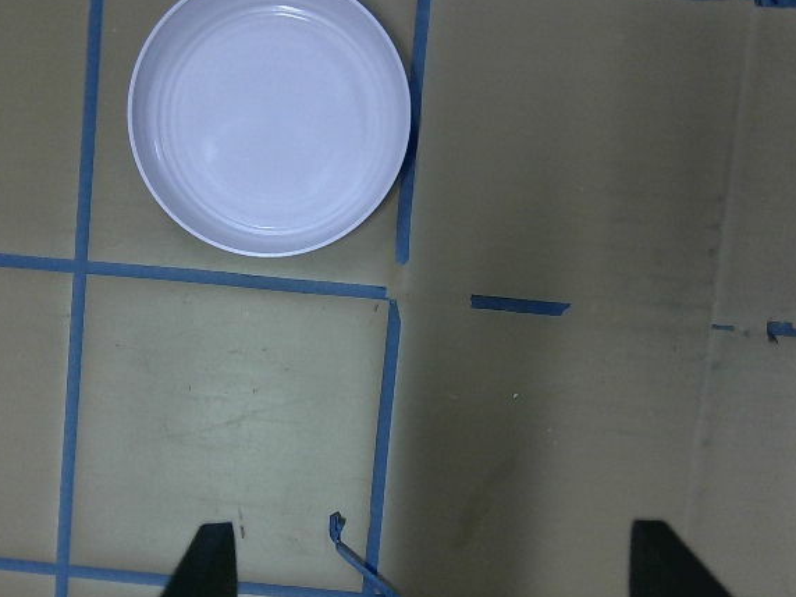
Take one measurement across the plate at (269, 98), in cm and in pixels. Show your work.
True size ≈ 20.0 cm
Edges: (128, 112), (409, 112)
Size in the image = 409 - 128 = 281 px
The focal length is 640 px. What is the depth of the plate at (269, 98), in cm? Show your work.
Distance = focal length * true size / size in the image = 640 * 20.0 / 281 = 45.6 cm
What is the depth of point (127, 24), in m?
0.475
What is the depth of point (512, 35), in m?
0.472
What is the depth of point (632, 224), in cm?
48.3
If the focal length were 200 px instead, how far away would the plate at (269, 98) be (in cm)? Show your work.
Distance = focal length * true size / size in the image = 200 * 20.0 / 281 = 14.2 cm
